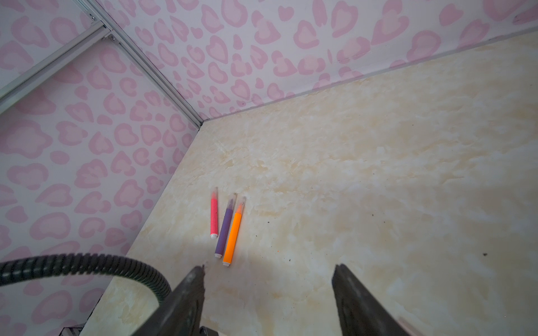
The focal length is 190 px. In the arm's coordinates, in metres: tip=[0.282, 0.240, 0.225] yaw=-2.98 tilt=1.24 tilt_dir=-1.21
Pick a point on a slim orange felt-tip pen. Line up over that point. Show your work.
Slim orange felt-tip pen: at (232, 238)
Spot straight below the gripper: (350, 316)
Gap right in the picture ≈ -0.191 m
Gap up in the picture ≈ 0.127 m
Picture right, in the arm's axes = (cos(yaw), sin(yaw)) = (cos(-2.98), sin(-2.98)) = (-0.987, -0.161)
Picture up, in the arm's axes = (-sin(yaw), cos(yaw)) = (0.161, -0.987)
Move = gap right * picture right + gap up * picture up = -0.191 * (-0.987, -0.161) + 0.127 * (0.161, -0.987) = (0.209, -0.095) m
Target = tip + move = (0.282, 0.240) + (0.209, -0.095) = (0.491, 0.145) m
Length of the move = sqrt(0.209^2 + (-0.095)^2) = 0.230 m
Already lined up (within 0.02 m)? 0.230 >= 0.02, so no
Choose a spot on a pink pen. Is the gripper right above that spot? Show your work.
Pink pen: at (213, 194)
Spot straight below the gripper: (350, 316)
Gap right in the picture ≈ -0.271 m
Gap up in the picture ≈ 0.257 m
Picture right, in the arm's axes = (cos(yaw), sin(yaw)) = (cos(-2.98), sin(-2.98)) = (-0.987, -0.161)
Picture up, in the arm's axes = (-sin(yaw), cos(yaw)) = (0.161, -0.987)
Move = gap right * picture right + gap up * picture up = -0.271 * (-0.987, -0.161) + 0.257 * (0.161, -0.987) = (0.309, -0.210) m
Target = tip + move = (0.282, 0.240) + (0.309, -0.210) = (0.591, 0.030) m
Length of the move = sqrt(0.309^2 + (-0.210)^2) = 0.374 m
Lined up (within 0.02 m)? 0.374 >= 0.02, so no
